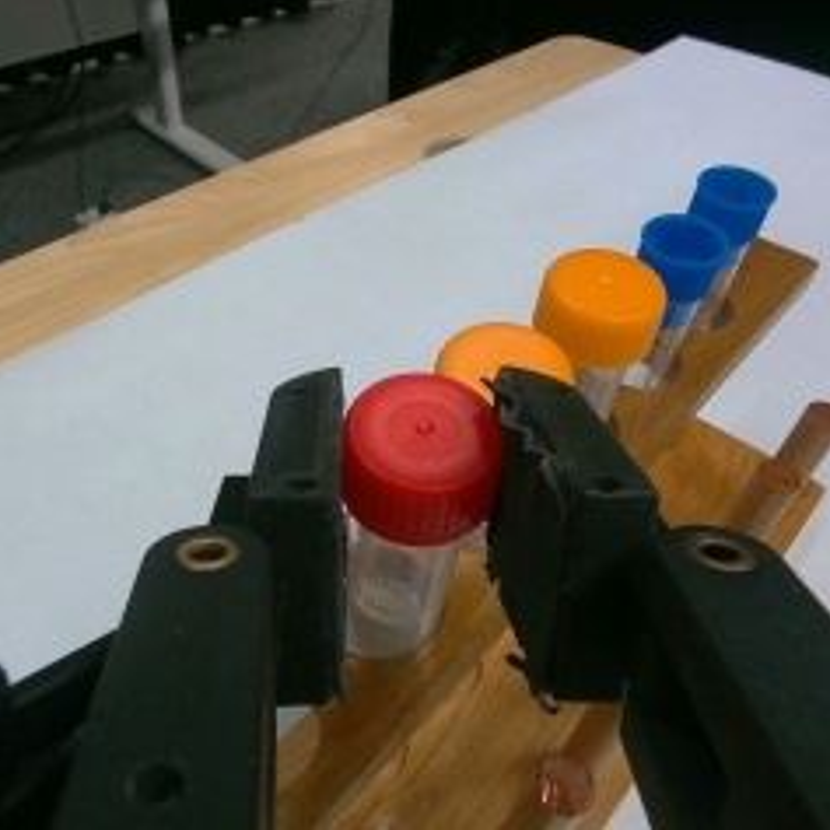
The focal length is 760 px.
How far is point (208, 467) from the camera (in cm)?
26.5
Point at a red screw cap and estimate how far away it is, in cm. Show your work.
Pixel: (422, 432)
Opposite edges: (423, 376), (423, 544)
Size in the image = 544 - 376 = 168 px
Actual size: about 2.2 cm
Depth = focal length * actual size / size in the image = 760 * 2.2 / 168 = 10.0 cm
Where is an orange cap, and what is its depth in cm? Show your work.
Pixel: (600, 299)
Opposite edges: (540, 292), (655, 324)
Size in the image = sqrt((655 - 540)^2 + (324 - 292)^2) = 119 px
Actual size: about 2.0 cm
Depth = focal length * actual size / size in the image = 760 * 2.0 / 119 = 12.8 cm
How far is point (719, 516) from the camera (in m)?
0.235
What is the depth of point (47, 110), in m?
1.891
